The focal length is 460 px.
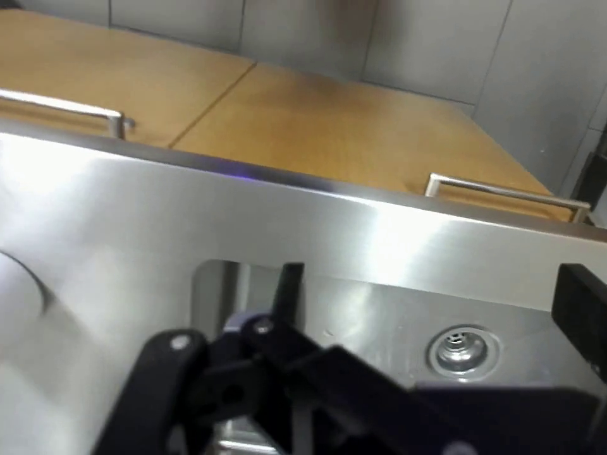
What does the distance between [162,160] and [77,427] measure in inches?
12.48

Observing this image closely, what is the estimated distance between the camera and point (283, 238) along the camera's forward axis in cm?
37.8

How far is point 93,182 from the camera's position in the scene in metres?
0.366

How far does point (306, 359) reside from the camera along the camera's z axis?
0.316ft

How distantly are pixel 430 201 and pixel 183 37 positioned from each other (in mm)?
957

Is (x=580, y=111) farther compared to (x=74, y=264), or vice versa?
(x=580, y=111)

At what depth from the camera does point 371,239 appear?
0.373 m

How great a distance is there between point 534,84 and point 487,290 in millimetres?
940

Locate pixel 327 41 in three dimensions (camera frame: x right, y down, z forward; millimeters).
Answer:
(60, -449, 1118)

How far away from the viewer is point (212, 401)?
0.115 meters

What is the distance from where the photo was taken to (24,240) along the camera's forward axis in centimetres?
39.5

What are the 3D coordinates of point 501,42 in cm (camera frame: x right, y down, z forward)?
(47.9, -44.9, 108.9)

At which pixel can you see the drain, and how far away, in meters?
(462,351), 0.761 meters

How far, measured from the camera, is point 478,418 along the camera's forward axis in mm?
84

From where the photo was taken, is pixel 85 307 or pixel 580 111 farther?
pixel 580 111

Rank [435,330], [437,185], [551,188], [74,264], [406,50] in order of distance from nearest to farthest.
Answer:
[74,264]
[437,185]
[435,330]
[406,50]
[551,188]

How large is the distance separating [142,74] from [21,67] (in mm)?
153

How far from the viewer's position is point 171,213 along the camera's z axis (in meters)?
0.375
